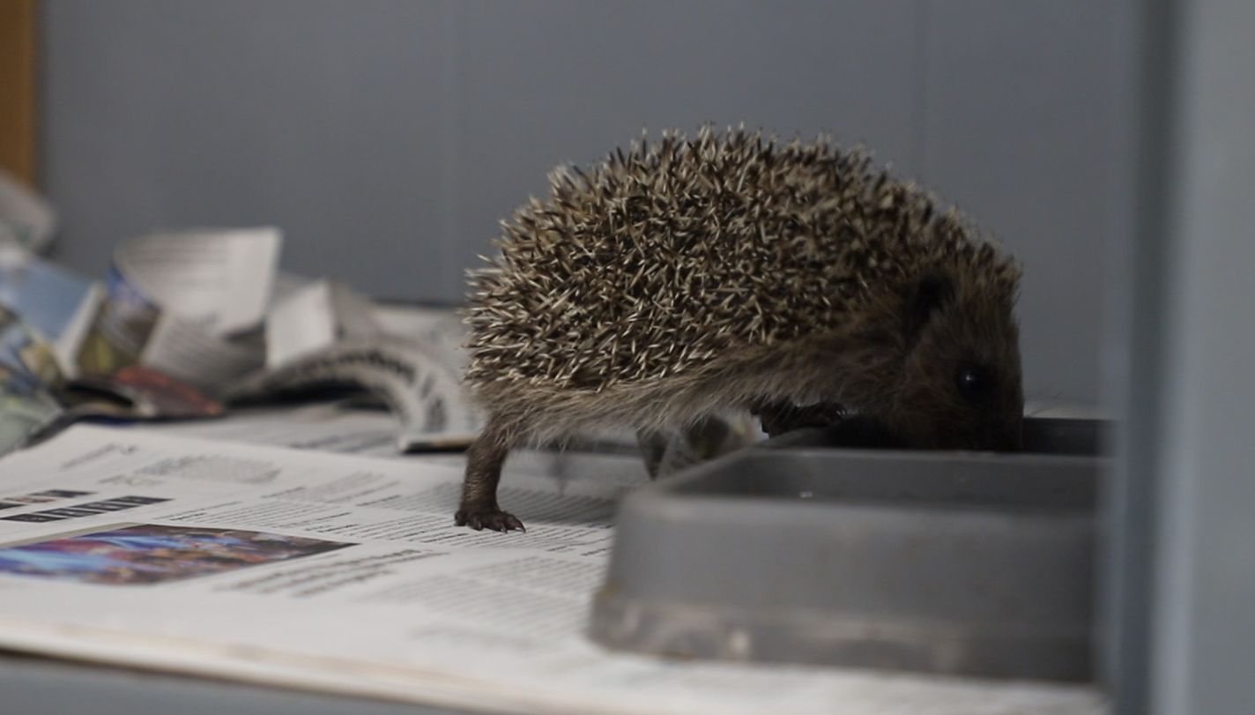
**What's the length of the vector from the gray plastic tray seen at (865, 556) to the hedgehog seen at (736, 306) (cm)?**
17.3 centimeters.

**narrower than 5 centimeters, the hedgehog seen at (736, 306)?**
No.

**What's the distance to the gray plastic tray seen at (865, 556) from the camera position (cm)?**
54.4 centimeters.

